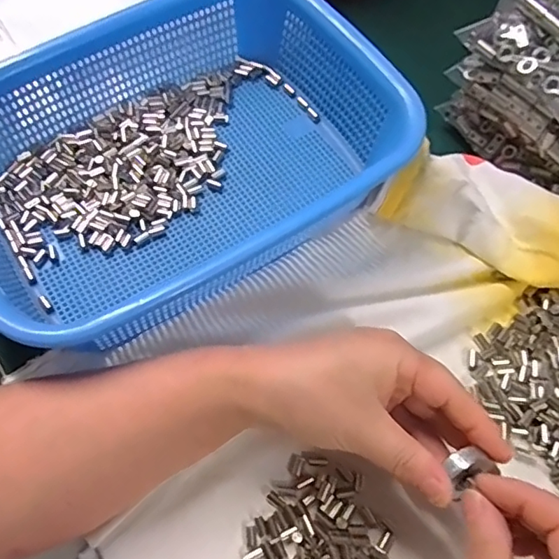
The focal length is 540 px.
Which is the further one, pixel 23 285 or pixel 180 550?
pixel 23 285

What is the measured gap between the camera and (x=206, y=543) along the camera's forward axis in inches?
11.61

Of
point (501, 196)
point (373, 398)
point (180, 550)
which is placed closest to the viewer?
point (373, 398)

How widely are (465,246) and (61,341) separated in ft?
0.891

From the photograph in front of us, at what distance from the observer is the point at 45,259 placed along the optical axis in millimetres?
353

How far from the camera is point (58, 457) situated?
25.2 centimetres

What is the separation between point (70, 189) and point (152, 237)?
7.1 centimetres

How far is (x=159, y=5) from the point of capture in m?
0.379

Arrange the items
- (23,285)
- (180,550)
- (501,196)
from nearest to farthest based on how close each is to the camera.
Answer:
(180,550) < (23,285) < (501,196)

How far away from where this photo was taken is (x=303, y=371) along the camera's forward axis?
264 mm

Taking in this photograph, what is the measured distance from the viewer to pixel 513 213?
36.8cm

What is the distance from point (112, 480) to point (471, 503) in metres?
0.174

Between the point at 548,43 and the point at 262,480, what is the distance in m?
0.312

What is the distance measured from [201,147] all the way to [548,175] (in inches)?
9.65

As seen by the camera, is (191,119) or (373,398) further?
(191,119)

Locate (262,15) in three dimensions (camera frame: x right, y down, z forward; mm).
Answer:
(-15, -202, 419)

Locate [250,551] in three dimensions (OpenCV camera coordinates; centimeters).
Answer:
(-1.6, 15.1, 29.3)

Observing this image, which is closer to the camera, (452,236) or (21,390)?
(21,390)

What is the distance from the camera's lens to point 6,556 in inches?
10.20

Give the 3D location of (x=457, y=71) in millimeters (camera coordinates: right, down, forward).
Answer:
(119, -141, 380)

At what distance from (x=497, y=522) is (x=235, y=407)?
127 mm

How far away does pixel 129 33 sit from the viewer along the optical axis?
0.380 metres

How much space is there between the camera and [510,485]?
0.243m
